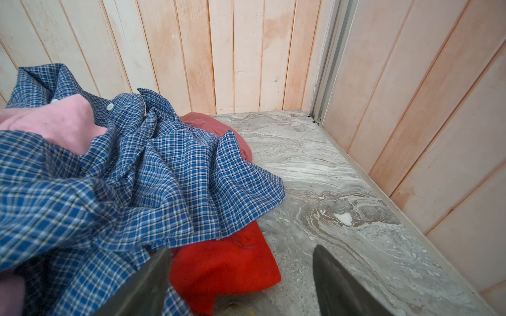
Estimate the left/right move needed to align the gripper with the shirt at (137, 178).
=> Roughly 101mm to the left for the shirt at (137, 178).
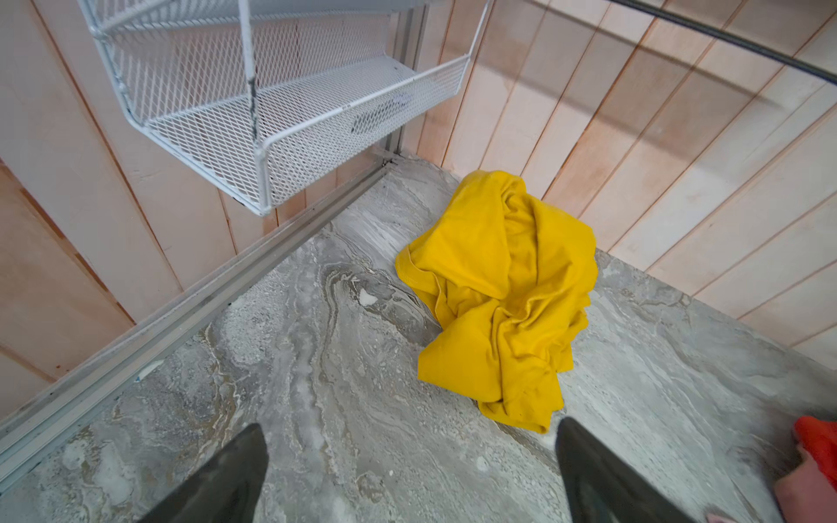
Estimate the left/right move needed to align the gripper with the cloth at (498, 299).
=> Roughly 95mm to the right for the cloth at (498, 299).
